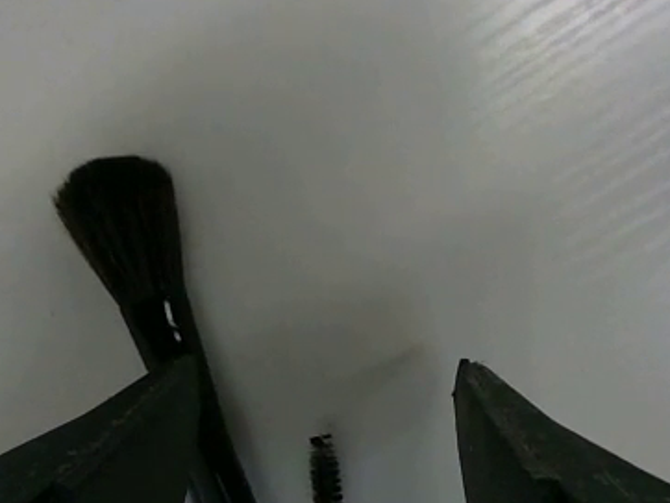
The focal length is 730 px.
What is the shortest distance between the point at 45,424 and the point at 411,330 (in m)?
0.095

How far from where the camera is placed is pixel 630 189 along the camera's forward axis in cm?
15.5

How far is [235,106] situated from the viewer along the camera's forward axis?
0.159 metres

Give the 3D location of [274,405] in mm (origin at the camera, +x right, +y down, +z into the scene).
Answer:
(-14, 37, 175)

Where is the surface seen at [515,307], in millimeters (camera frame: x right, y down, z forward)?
(41, 13, 164)

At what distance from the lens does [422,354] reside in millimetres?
168

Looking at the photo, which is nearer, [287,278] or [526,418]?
[526,418]

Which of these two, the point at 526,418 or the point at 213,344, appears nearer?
the point at 526,418

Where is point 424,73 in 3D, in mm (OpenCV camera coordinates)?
(19, -38, 154)

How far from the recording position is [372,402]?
0.565ft

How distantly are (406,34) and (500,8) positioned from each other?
2.0cm

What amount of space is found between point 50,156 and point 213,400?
6.7 centimetres

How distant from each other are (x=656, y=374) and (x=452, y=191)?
0.210 ft

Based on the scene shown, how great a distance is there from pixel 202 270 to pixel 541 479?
0.105m

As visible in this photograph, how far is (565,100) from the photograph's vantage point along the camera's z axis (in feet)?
0.499

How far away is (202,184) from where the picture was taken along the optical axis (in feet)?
0.539

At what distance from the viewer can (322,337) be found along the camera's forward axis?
17.0 cm

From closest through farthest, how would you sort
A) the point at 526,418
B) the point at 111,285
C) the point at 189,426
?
the point at 526,418 → the point at 189,426 → the point at 111,285

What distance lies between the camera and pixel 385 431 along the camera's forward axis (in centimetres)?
17.4

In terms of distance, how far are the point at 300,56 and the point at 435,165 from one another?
0.037 metres

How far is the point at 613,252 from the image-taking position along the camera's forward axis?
0.158 meters

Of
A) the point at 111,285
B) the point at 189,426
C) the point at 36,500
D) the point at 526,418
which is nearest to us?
the point at 36,500

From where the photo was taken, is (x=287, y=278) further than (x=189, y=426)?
Yes
